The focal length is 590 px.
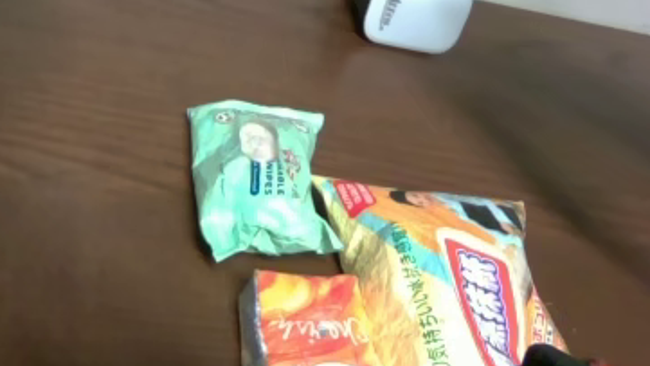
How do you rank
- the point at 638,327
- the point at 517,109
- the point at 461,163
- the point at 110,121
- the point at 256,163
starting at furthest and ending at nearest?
the point at 517,109, the point at 461,163, the point at 638,327, the point at 110,121, the point at 256,163

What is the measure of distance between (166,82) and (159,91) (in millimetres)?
12

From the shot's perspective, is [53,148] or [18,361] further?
[53,148]

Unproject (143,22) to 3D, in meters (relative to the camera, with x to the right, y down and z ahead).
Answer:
(-0.134, -0.118, 0.413)

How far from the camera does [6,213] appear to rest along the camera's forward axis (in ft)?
0.847

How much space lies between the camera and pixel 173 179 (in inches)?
12.34

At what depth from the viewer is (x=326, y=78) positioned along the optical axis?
17.48 inches

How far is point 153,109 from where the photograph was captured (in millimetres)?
350

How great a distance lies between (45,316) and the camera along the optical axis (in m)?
0.232

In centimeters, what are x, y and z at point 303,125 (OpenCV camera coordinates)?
(-1.4, -3.4, 35.2)

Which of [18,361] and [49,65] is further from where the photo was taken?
[49,65]

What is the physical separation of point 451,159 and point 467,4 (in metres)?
0.150

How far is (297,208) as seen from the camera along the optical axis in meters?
0.296

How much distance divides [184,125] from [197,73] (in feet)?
0.193

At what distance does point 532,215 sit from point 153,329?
0.267 m

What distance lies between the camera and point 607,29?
730mm

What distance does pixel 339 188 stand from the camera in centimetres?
32.7

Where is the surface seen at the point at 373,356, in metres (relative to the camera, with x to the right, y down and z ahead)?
(0.018, 0.069, 0.242)

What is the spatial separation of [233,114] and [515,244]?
16.3 centimetres

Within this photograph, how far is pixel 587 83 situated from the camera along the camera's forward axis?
0.599 m

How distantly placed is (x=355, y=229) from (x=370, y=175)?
0.300ft

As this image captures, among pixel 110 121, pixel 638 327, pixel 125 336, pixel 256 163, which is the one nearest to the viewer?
pixel 125 336

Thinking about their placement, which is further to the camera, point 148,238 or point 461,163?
point 461,163
